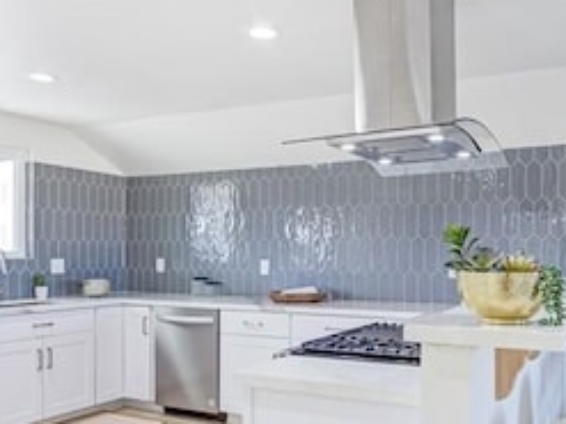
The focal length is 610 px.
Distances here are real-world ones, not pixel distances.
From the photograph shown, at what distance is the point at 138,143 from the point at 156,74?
5.19 ft

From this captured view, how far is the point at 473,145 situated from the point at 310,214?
2550 millimetres

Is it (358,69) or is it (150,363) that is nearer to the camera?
(358,69)

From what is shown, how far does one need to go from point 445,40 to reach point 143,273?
4.11m

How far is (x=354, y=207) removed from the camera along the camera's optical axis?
4.74 m

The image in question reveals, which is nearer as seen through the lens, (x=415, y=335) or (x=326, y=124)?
(x=415, y=335)

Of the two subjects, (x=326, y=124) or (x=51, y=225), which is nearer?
(x=326, y=124)

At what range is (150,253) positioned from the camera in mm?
5752

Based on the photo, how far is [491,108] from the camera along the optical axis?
381cm

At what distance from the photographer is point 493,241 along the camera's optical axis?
4.15 m

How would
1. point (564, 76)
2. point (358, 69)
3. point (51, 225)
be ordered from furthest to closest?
point (51, 225)
point (564, 76)
point (358, 69)

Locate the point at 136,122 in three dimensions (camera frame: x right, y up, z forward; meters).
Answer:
(-1.11, 0.67, 5.02)

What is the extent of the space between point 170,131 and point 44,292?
156cm

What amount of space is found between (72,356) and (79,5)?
261 centimetres

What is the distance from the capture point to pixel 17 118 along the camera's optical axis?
4.91m

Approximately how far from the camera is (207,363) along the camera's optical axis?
4.41 metres

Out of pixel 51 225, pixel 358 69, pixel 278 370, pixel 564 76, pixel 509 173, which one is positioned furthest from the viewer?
pixel 51 225

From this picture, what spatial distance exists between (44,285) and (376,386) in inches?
154

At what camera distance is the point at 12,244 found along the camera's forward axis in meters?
4.88

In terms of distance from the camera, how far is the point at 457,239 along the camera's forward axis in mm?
1561

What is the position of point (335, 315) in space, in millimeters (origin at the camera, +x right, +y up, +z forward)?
(363, -691, 3973)

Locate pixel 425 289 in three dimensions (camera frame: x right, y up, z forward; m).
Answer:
(1.06, -0.59, 4.40)

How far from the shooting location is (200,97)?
4239 millimetres
